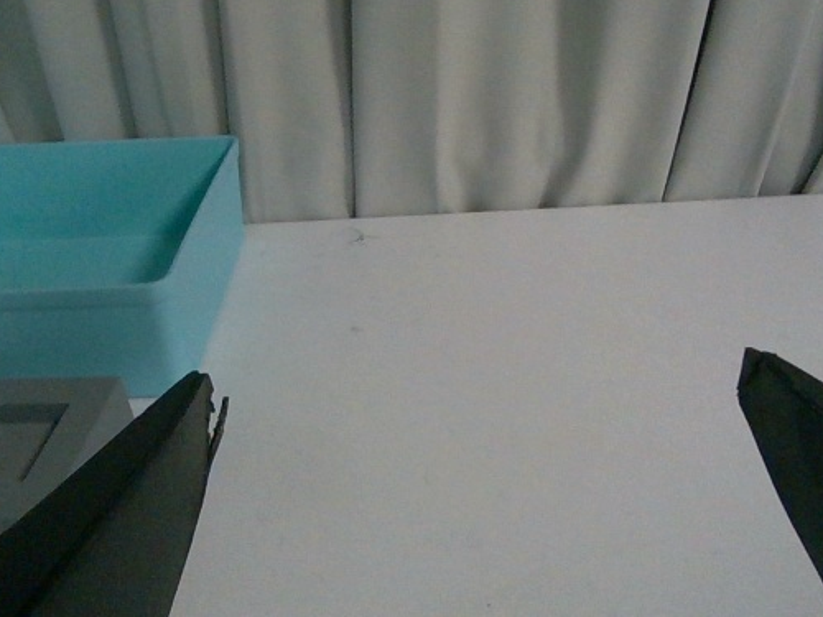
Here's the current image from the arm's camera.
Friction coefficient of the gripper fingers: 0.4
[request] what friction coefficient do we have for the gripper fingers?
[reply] The gripper fingers' friction coefficient is 0.4.
[request] What left/right and up/down correction puts the rectangular-hole cube at x=4, y=476 dead ahead of the jaws, in inches? Use a full sentence.
[reply] In the wrist camera view, aligning the jaws with the rectangular-hole cube at x=4, y=476 takes a move of 8.0 inches left and 7.7 inches down.
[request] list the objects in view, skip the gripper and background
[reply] Teal open bin, grey item with a rectangular recess
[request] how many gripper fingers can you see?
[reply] Two gripper fingers are visible.
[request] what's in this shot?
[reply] A mostly clear white surface with a few items at the left and a pale grey curtain behind it.
[request] What's the approach distance from the fingertips to the rectangular-hole cube at x=4, y=476, in inches? Use a full sentence.
[reply] The fingertips would draw level with the rectangular-hole cube at x=4, y=476 after a forward move of 5.5 inches.
